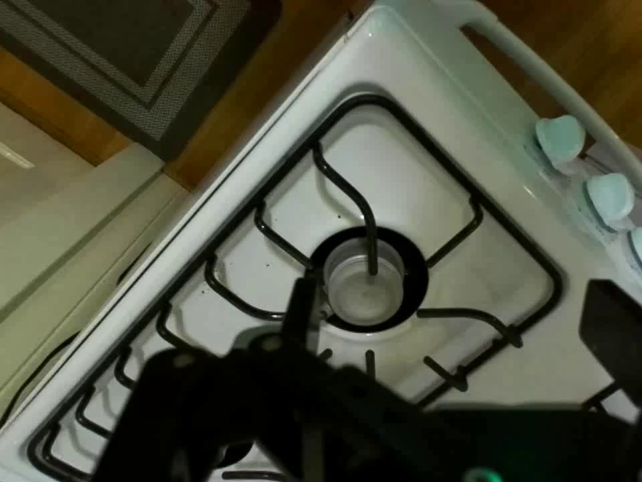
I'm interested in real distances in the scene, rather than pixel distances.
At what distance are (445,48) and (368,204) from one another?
12.9cm

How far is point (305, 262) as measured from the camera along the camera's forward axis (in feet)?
1.22

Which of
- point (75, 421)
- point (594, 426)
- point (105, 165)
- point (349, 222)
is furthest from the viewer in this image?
point (105, 165)

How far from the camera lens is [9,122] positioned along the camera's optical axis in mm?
1225

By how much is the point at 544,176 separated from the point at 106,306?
36.9cm

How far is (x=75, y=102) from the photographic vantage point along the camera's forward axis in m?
1.25

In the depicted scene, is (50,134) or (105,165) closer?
(105,165)

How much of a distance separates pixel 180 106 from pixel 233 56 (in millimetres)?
182

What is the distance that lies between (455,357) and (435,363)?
0.02 metres

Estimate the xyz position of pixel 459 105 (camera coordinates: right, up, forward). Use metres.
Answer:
(0.094, 0.092, 0.327)

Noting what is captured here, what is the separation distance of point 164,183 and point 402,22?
1.06m

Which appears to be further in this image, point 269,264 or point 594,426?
point 269,264

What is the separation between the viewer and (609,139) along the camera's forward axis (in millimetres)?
464

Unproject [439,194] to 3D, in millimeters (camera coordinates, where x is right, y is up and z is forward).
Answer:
(88, 34, 358)

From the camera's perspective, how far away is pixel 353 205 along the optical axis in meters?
0.37

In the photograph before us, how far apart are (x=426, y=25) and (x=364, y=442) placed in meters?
0.33

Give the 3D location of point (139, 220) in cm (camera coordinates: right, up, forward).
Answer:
(-38.6, 4.3, 108.1)

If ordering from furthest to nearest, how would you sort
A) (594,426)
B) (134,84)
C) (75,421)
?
1. (134,84)
2. (75,421)
3. (594,426)

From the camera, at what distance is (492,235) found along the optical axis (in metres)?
0.37

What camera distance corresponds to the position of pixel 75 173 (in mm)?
1251

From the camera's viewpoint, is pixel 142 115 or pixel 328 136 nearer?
pixel 328 136

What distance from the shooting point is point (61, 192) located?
37.27 inches

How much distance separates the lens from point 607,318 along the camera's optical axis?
0.14m
